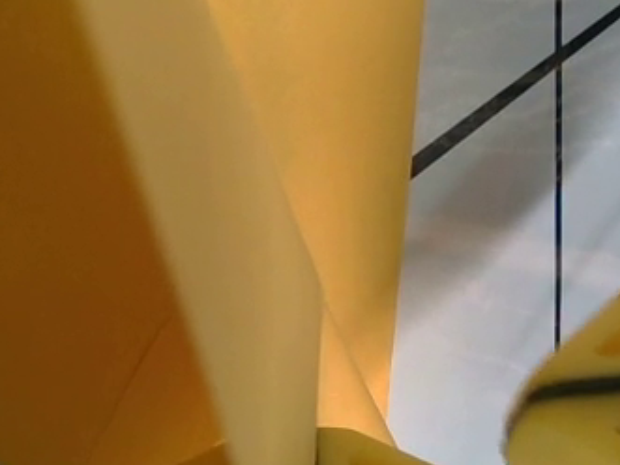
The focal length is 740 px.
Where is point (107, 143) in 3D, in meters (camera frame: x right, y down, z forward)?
(-0.018, -0.008, 0.066)

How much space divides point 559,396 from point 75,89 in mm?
74

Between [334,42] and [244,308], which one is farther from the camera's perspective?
[334,42]

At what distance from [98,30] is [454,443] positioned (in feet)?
0.43

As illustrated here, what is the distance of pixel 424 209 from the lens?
0.444ft

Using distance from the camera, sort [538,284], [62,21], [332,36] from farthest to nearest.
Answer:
[538,284], [332,36], [62,21]

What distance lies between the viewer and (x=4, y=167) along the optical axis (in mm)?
64

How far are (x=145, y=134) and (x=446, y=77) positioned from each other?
0.08 m

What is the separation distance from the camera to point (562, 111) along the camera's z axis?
0.592 ft

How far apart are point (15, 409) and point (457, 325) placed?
0.339ft

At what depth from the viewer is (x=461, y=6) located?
0.13m

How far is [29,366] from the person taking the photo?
71mm

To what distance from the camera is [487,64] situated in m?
0.14

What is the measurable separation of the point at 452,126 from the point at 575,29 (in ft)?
0.20

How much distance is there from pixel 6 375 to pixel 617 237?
0.695 feet

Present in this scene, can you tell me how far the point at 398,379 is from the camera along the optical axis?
14.0 cm

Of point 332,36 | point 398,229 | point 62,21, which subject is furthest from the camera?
point 398,229

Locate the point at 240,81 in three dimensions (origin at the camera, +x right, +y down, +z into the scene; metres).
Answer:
(-0.008, -0.017, 0.084)

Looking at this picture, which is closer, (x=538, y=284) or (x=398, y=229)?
(x=398, y=229)

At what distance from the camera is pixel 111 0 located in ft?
0.22

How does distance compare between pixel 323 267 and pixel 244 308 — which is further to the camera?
pixel 323 267

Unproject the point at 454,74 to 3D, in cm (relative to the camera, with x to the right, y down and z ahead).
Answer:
(2.6, -2.9, 13.5)

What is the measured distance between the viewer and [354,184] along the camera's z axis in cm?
11.3
